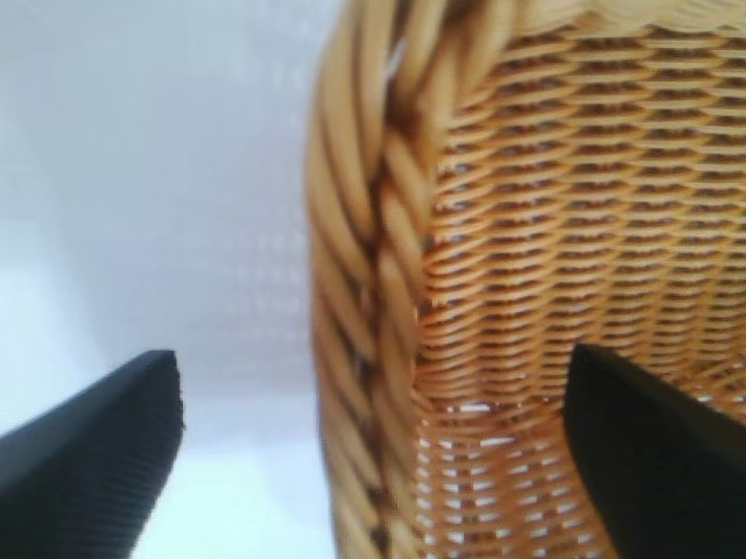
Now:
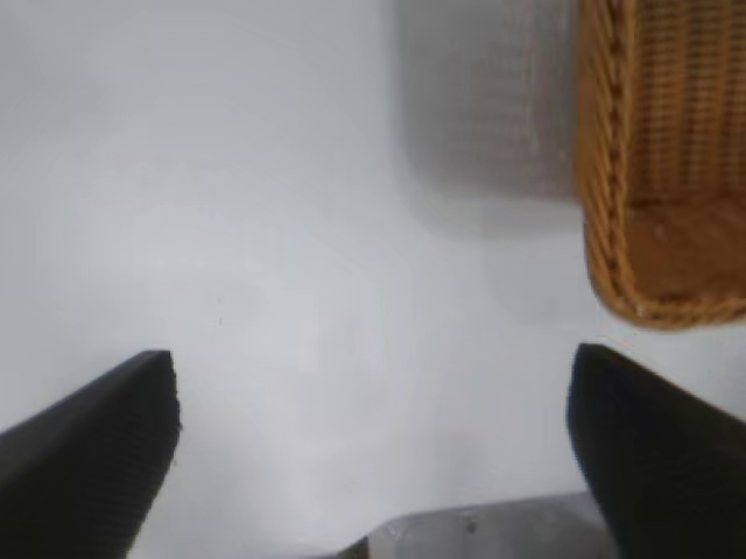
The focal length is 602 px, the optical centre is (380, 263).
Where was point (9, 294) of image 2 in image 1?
out of view
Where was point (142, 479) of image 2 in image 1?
on the gripper
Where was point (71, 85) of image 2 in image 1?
out of view
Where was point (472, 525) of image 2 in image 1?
out of view
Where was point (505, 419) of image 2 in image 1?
out of view
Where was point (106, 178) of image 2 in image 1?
out of view
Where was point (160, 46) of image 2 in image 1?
out of view
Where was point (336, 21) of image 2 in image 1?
out of view
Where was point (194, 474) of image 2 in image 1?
out of view
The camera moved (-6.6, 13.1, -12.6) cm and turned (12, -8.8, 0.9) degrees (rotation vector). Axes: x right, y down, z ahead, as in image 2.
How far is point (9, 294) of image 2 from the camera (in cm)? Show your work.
In image 1: out of view, so can't triangulate
Depth by eye: about 29.3 cm
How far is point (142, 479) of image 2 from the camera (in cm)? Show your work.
In image 1: it moves with the camera, so can't triangulate
Depth by eye: about 10.7 cm
